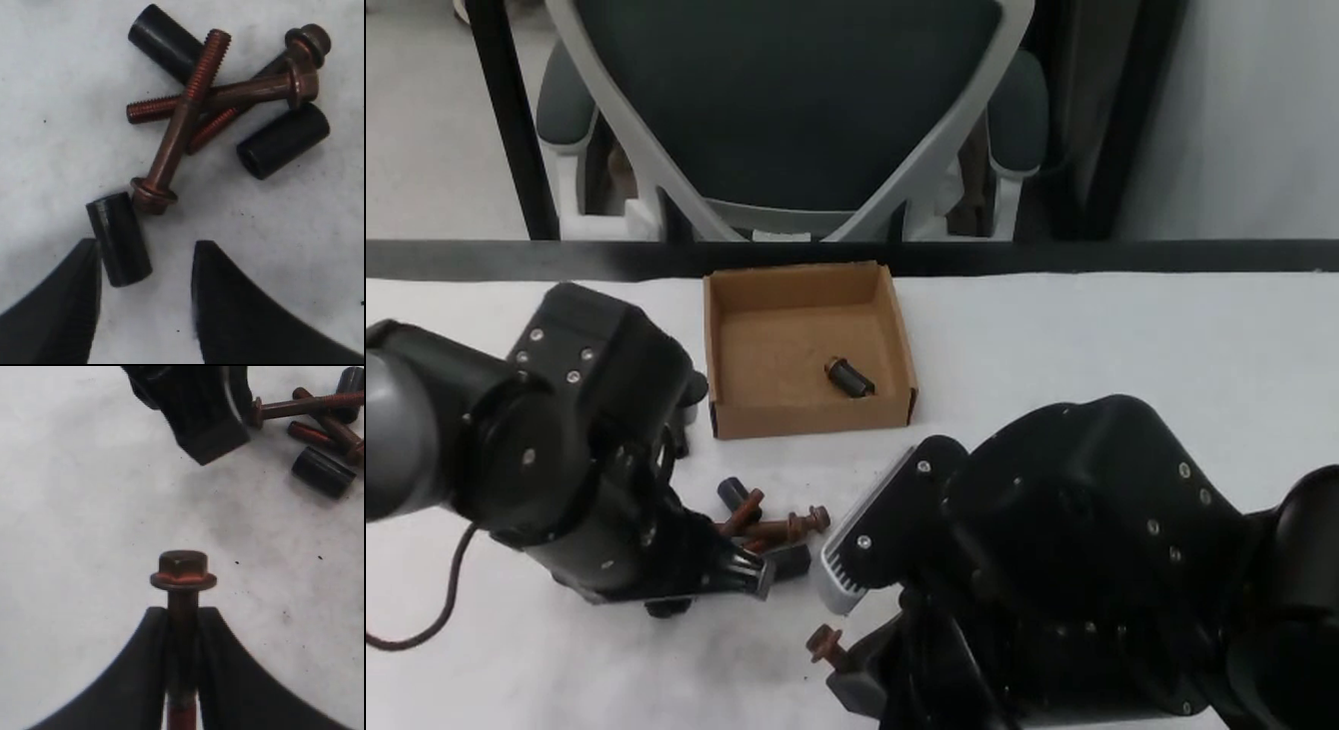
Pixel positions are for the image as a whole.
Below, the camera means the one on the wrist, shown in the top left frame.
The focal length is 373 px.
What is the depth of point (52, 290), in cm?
8.3
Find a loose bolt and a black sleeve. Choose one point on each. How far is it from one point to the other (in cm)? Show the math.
Loose bolt: at (180, 125), depth ≈ 14.2 cm
Black sleeve: at (119, 239), depth ≈ 14.2 cm
Gap across the image ≈ 4.9 cm
Depth gap = 14.2 - 14.2 = 0.0 cm
Straight-line distance = √(gap across the image² + depth gap²) = √(4.9² + 0.0²) = 4.9 cm
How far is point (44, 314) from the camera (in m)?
0.073
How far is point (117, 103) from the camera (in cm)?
16.0
